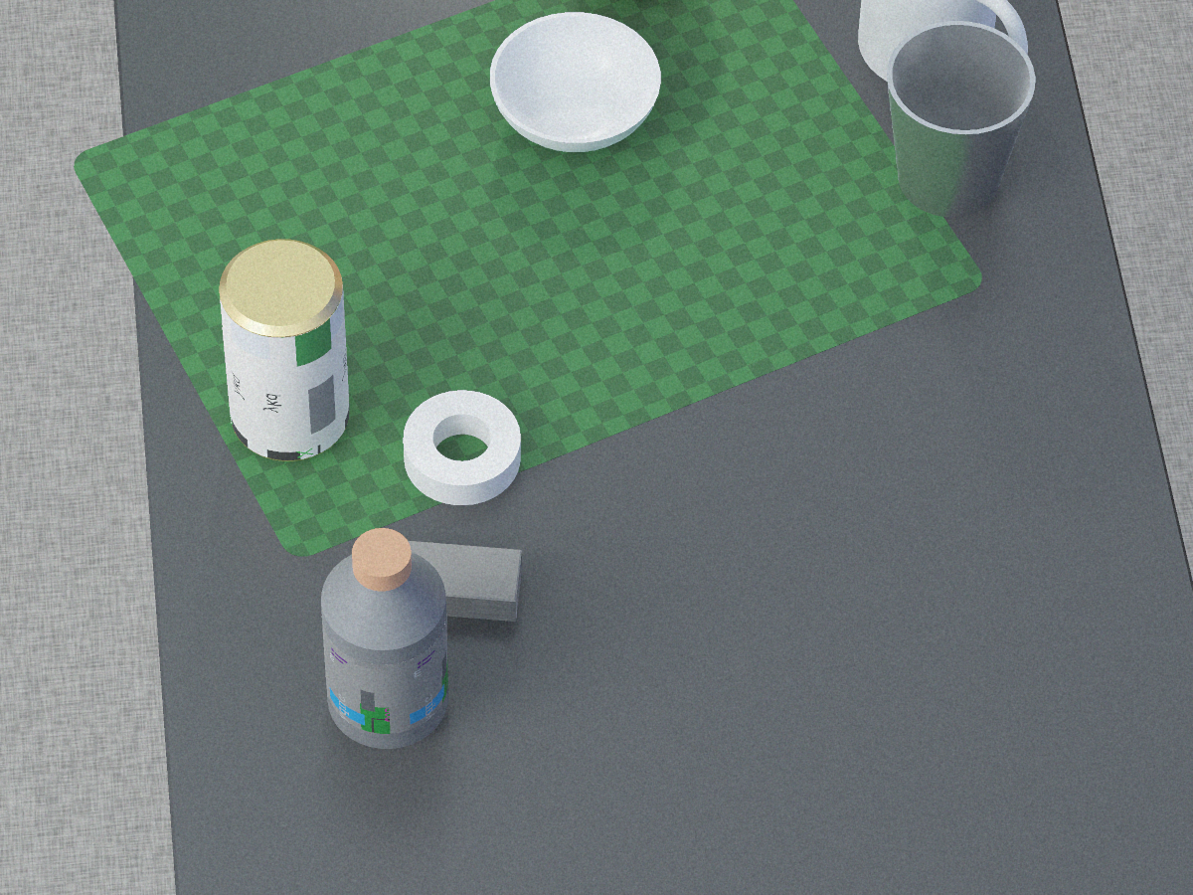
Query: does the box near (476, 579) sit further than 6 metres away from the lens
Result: no
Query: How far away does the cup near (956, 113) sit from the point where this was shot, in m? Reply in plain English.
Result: The cup near (956, 113) lies at roughly 2.59 metres from the camera.
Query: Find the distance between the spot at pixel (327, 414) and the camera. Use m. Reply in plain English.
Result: The range from the camera to the spot at pixel (327, 414) is 2.44 metres.
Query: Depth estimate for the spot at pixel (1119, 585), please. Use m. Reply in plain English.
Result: The camera depth at the spot at pixel (1119, 585) is 2.42 metres.
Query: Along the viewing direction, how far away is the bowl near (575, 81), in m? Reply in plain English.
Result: From the lens, the bowl near (575, 81) is about 2.62 metres away.
